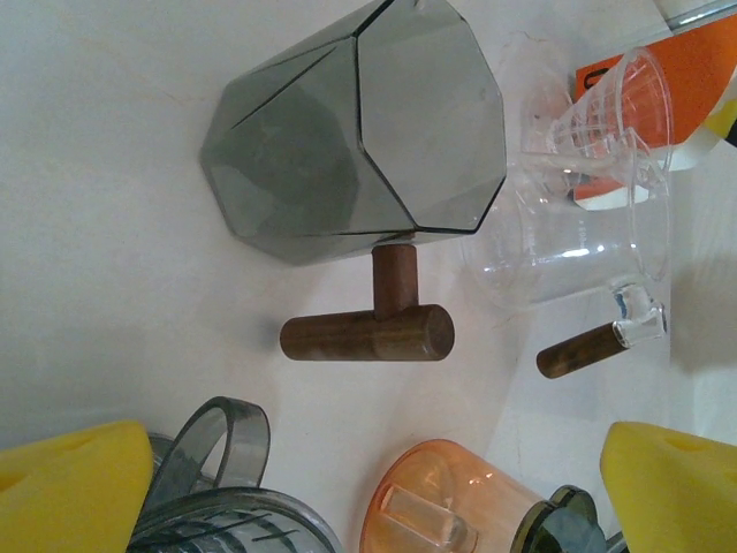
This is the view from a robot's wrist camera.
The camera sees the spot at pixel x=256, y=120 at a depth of 16.3 cm.
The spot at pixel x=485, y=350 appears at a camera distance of 33.5 cm.
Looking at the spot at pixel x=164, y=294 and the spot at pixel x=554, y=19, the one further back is the spot at pixel x=554, y=19.
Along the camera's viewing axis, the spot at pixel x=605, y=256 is 26.7 cm out.
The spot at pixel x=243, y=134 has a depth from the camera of 16.9 cm.
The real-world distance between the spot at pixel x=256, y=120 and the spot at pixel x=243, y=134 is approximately 0.9 cm.
